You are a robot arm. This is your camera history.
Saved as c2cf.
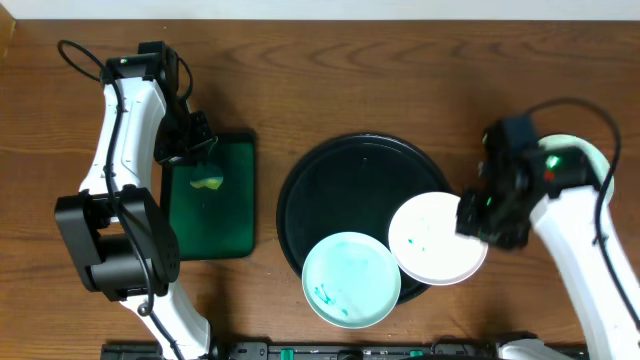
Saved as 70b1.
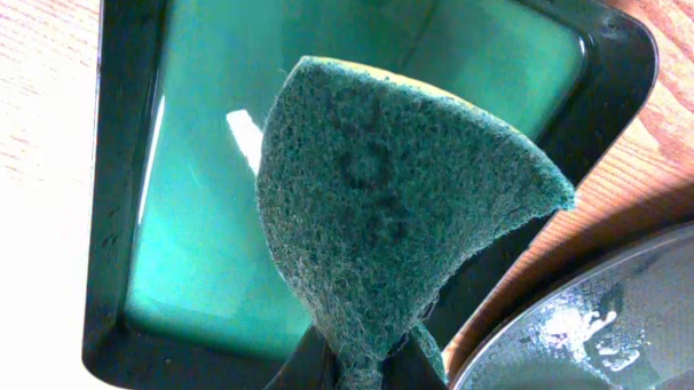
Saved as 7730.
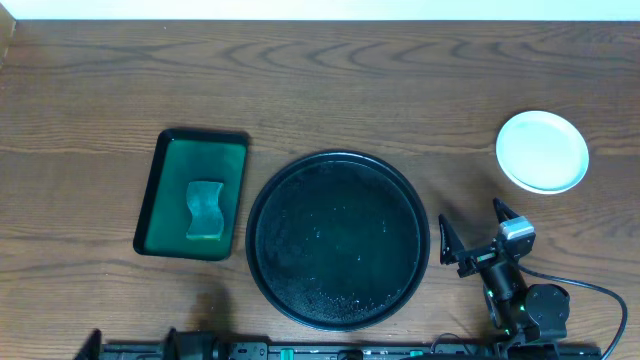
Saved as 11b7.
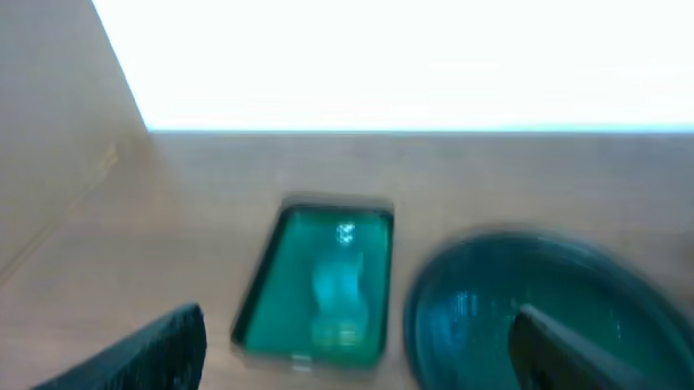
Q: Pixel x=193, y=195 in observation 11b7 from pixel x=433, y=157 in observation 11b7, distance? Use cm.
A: 48.7 cm
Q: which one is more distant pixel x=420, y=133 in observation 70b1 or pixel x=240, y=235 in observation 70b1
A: Pixel x=240, y=235 in observation 70b1
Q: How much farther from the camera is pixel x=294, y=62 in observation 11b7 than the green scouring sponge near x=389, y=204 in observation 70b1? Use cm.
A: 73.2 cm
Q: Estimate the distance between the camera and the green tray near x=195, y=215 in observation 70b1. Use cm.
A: 20.4 cm
